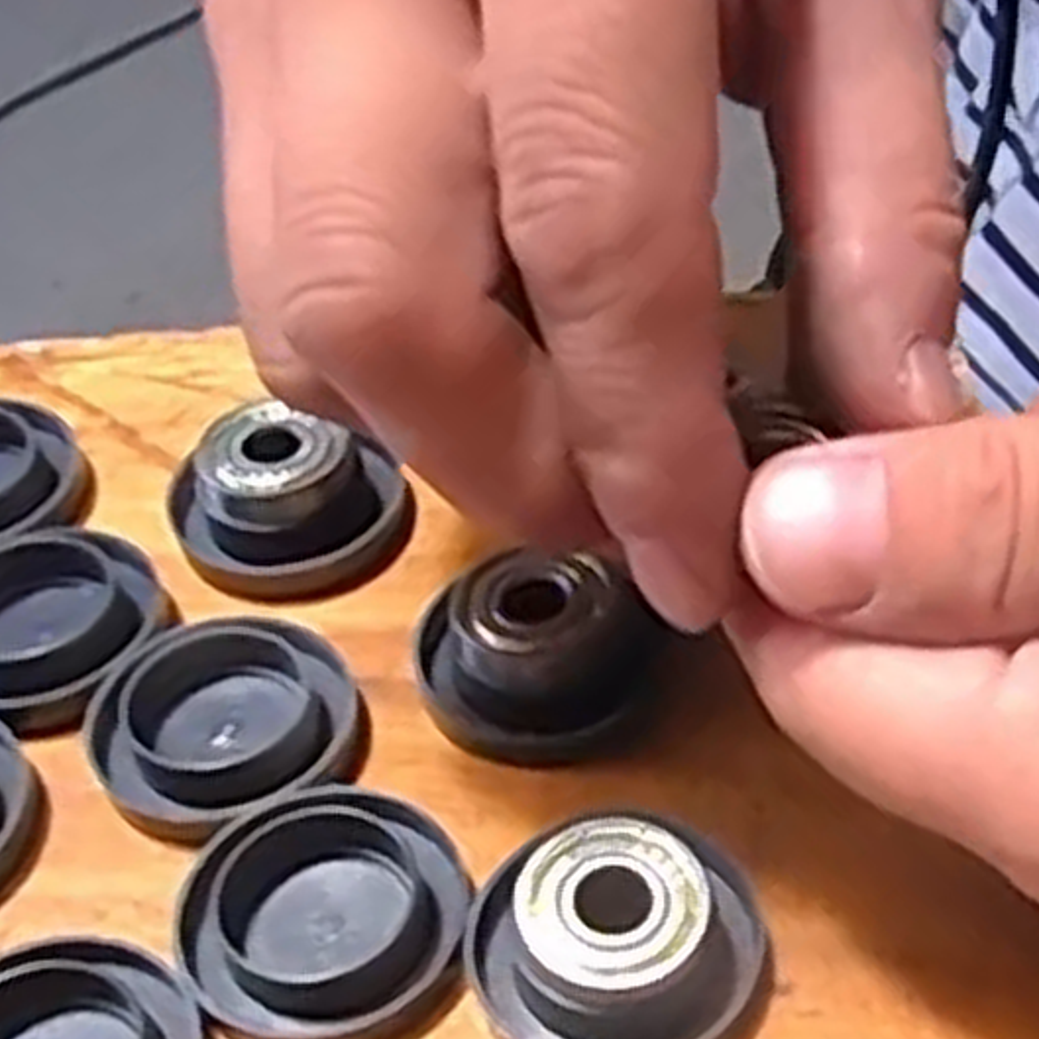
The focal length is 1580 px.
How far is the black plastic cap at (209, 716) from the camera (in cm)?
19.9
